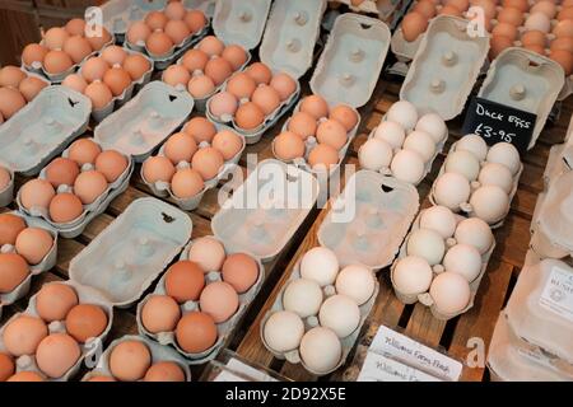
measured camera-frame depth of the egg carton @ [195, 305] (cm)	105
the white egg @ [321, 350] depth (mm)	997
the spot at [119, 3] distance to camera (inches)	58
